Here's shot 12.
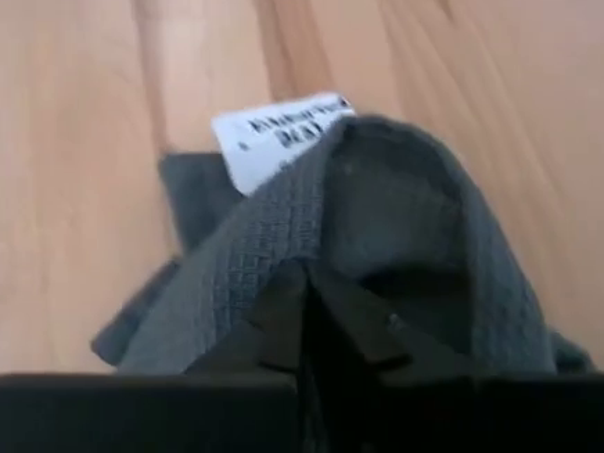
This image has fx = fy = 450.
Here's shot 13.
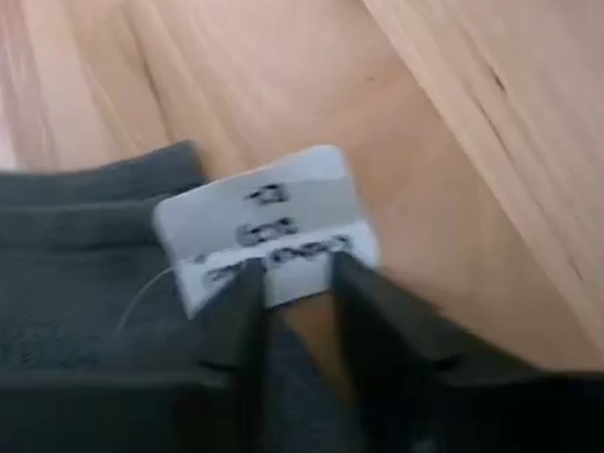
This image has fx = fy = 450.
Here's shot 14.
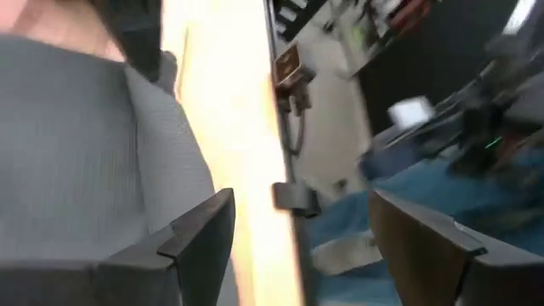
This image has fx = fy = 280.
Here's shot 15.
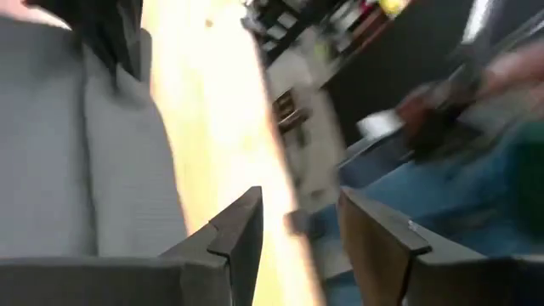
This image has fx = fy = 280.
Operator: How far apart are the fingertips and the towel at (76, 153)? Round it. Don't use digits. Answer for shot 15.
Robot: twenty centimetres
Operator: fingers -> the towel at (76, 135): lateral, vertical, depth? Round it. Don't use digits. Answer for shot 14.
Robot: left fifteen centimetres; up zero centimetres; forward nine centimetres
